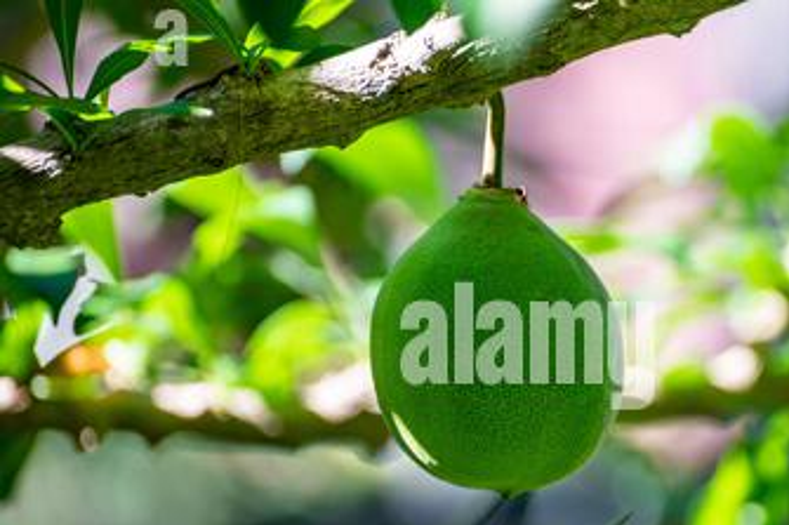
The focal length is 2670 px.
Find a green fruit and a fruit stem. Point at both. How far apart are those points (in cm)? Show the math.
Green fruit: pixel (486, 406), depth ≈ 91.8 cm
Fruit stem: pixel (493, 142), depth ≈ 94.5 cm
Gap in the image plane ≈ 9.3 cm
Depth gap = 94.5 - 91.8 = 2.7 cm
Straight-line distance = √(gap in the image plane² + depth gap²) = √(9.3² + 2.7²) = 9.7 cm
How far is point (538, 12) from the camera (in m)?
0.858
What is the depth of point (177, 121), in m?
0.873
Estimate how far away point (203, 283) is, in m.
1.333
